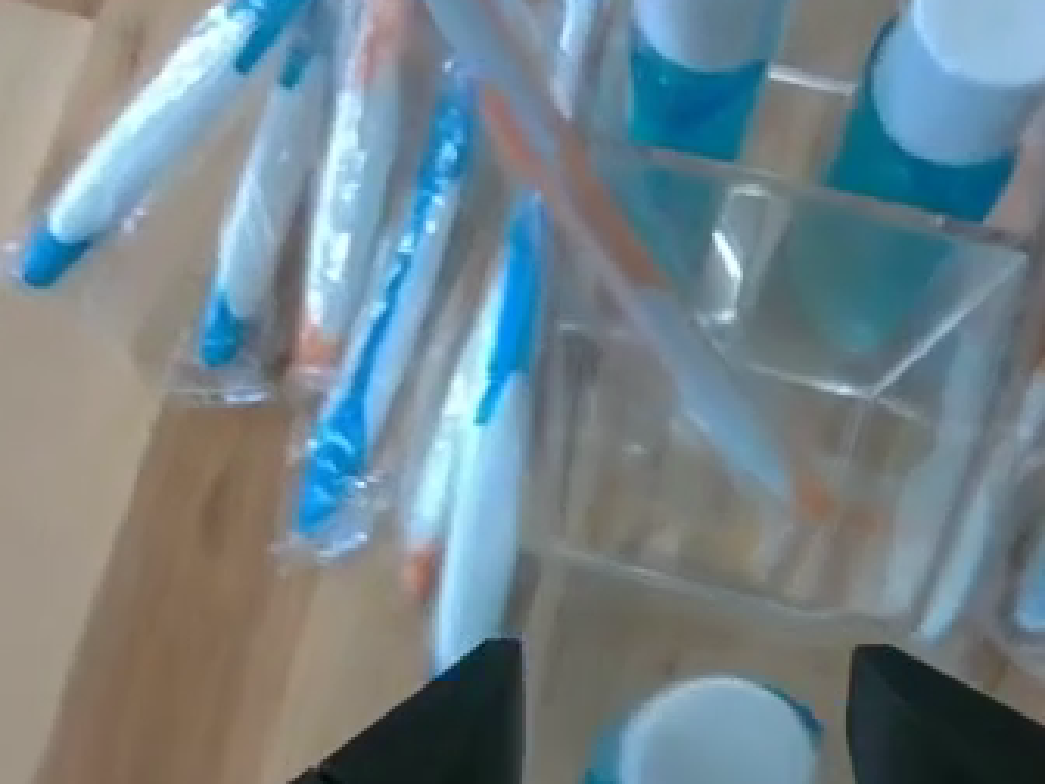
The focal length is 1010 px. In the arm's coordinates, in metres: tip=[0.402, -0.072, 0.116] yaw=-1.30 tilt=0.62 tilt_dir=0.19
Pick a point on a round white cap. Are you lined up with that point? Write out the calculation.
Round white cap: pixel (990, 35)
Where the gripper would land, going straight down: (673, 711)
Gap right in the picture ≈ 0.043 m
Gap up in the picture ≈ 0.089 m
Picture right, in the arm's axes = (cos(yaw), sin(yaw)) = (cos(-1.30), sin(-1.30)) = (0.267, -0.964)
Picture up, in the arm's axes = (-sin(yaw), cos(yaw)) = (0.964, 0.267)
Move = gap right × picture right + gap up × picture up = 0.043 × (0.267, -0.964) + 0.089 × (0.964, 0.267) = (0.097, -0.018) m
Goal = tip + move = (0.402, -0.072) + (0.097, -0.018) = (0.499, -0.090) m
Length of the move = √(0.097² + (-0.018)²) = 0.099 m
Lined up (within 0.02 m)? 0.099 ≥ 0.02, so no
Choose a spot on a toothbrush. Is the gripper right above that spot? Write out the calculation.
Toothbrush: pixel (172, 113)
Where the gripper would land, going straight down: (673, 711)
Gap right in the picture ≈ -0.094 m
Gap up in the picture ≈ 0.127 m
Picture right, in the arm's axes = (cos(yaw), sin(yaw)) = (cos(-1.30), sin(-1.30)) = (0.267, -0.964)
Picture up, in the arm's axes = (-sin(yaw), cos(yaw)) = (0.964, 0.267)
Move = gap right × picture right + gap up × picture up = -0.094 × (0.267, -0.964) + 0.127 × (0.964, 0.267) = (0.097, 0.125) m
Goal = tip + move = (0.402, -0.072) + (0.097, 0.125) = (0.499, 0.053) m
Length of the move = √(0.097² + 0.125²) = 0.158 m
Lined up (within 0.02 m)? 0.158 ≥ 0.02, so no
